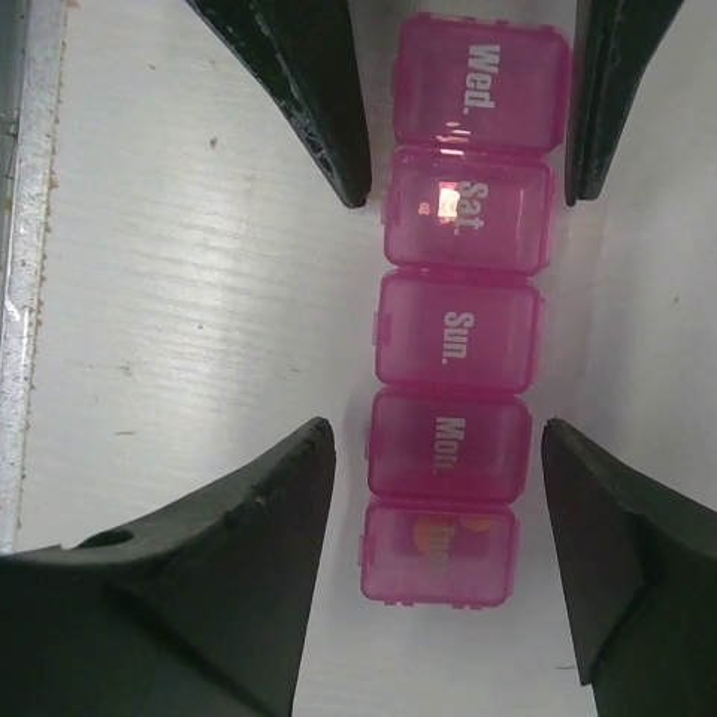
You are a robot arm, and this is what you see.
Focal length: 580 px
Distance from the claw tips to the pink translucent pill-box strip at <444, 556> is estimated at 1.2 inches.
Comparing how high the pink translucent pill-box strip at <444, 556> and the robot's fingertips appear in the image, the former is lower.
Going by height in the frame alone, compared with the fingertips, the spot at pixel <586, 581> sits lower.
